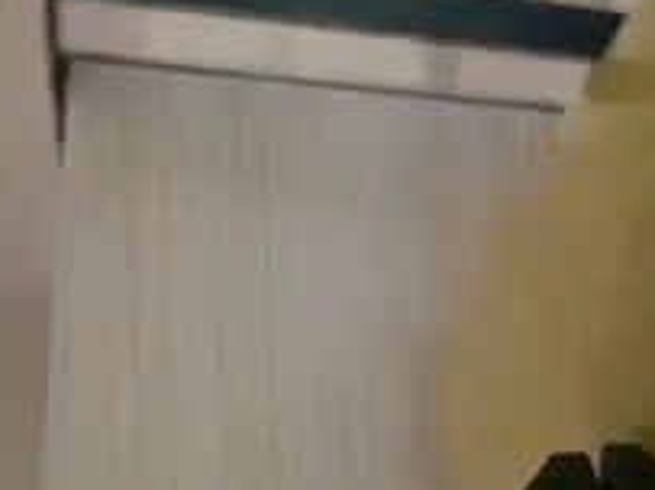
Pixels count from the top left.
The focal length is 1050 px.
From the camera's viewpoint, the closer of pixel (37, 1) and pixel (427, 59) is pixel (427, 59).
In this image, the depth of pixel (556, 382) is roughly 5.0 in.
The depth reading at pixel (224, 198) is 7.3 in.
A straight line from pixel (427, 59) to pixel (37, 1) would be 7.9 in long.
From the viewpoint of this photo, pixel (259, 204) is 7.3 in away.
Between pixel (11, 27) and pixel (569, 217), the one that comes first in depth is pixel (569, 217).
